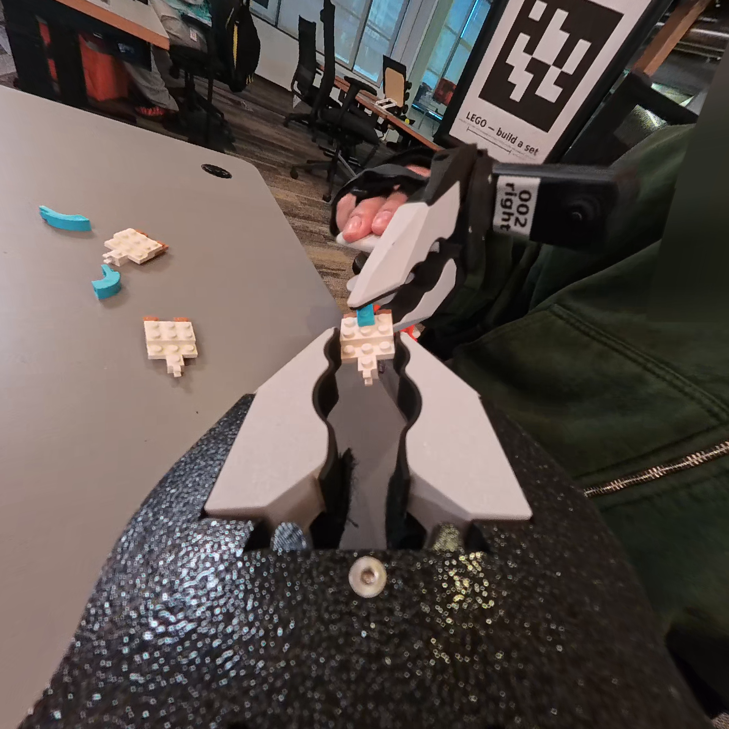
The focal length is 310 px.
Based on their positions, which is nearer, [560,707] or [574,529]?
[560,707]

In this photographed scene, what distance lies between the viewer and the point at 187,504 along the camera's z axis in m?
0.064

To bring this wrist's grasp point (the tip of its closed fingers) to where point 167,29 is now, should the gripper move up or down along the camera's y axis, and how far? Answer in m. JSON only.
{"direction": "up", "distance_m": 2.131}

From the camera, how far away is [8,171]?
0.232 m

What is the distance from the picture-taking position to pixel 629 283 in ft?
0.690

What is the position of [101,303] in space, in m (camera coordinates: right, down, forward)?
(-0.160, -0.037, 0.186)

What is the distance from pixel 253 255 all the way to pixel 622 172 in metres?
0.275

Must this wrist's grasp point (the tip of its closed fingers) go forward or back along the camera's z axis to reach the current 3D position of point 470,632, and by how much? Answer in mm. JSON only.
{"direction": "back", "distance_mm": 108}

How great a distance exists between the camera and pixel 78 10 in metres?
0.913

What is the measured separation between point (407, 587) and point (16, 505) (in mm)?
150

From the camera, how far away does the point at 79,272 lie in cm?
19.6

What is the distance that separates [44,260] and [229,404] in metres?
0.152

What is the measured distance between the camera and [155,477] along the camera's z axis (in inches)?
5.35

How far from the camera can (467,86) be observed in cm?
58.7

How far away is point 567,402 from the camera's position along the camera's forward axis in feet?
0.719

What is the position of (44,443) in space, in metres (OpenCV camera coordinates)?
(-0.134, 0.033, 0.128)

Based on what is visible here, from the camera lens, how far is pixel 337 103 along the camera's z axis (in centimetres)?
290.3

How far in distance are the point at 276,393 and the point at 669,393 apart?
0.720 feet

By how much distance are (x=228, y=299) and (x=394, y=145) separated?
3.981 meters

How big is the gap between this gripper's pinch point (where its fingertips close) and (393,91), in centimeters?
390.6

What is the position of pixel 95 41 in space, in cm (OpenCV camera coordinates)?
(-162.2, -195.2, 184.7)

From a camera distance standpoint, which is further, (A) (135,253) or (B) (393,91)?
(B) (393,91)

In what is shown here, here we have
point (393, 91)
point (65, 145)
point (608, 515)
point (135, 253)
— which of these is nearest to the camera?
point (608, 515)

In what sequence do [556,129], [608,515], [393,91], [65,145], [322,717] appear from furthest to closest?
1. [393,91]
2. [556,129]
3. [65,145]
4. [608,515]
5. [322,717]

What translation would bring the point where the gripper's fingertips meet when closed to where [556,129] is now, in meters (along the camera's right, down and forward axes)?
(0.342, -0.403, 0.392)

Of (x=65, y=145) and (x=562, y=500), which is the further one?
(x=65, y=145)

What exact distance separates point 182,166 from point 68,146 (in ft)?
0.324
